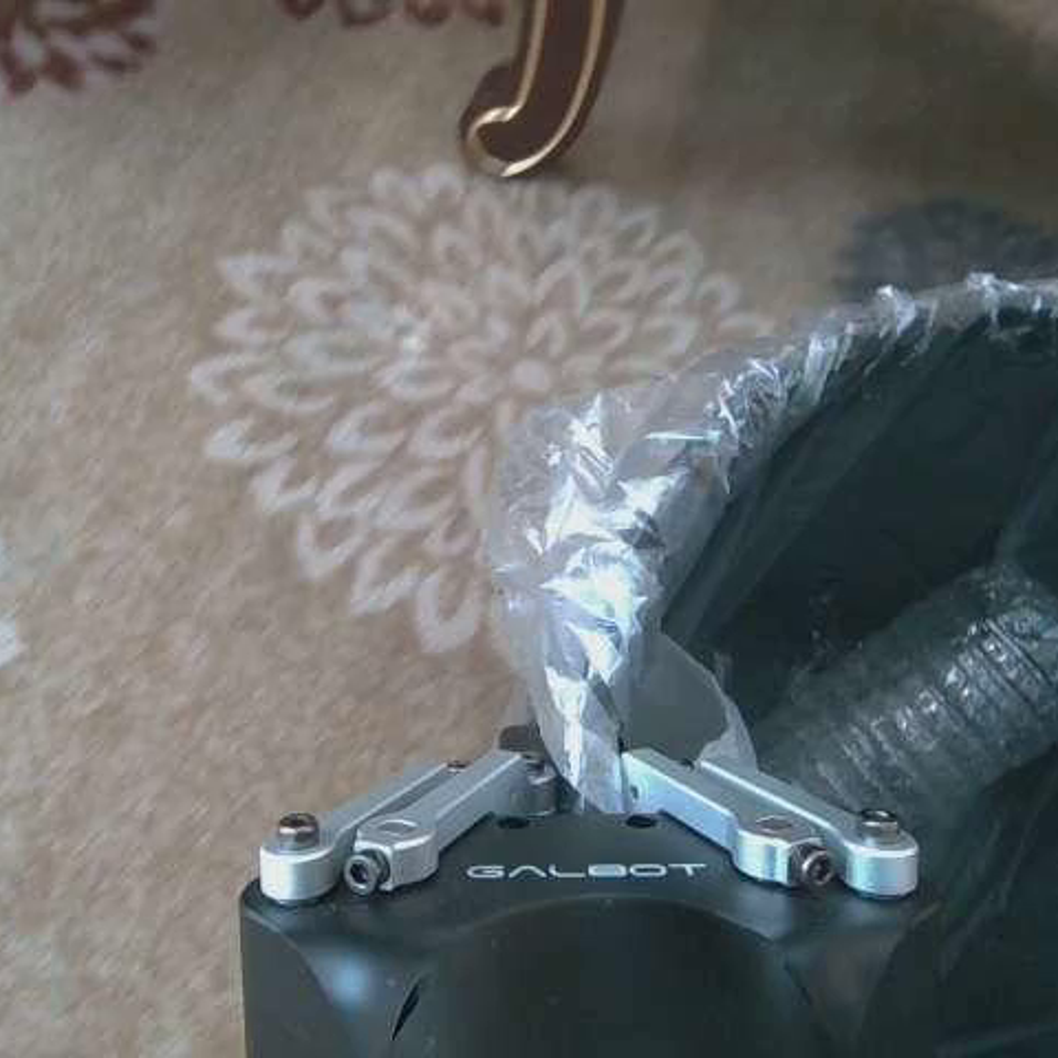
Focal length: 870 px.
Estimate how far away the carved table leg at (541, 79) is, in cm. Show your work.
True size ~ 6.8 cm
Opposite edges: (510, 63), (590, 105)
Apparent size = sqrt((590 - 510)**2 + (105 - 63)**2) = 90 px
Depth = focal length * true size / apparent size = 870 * 6.8 / 90 = 65.7 cm
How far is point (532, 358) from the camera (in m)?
0.638
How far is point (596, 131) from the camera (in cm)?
77.7
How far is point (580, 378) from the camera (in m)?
0.640
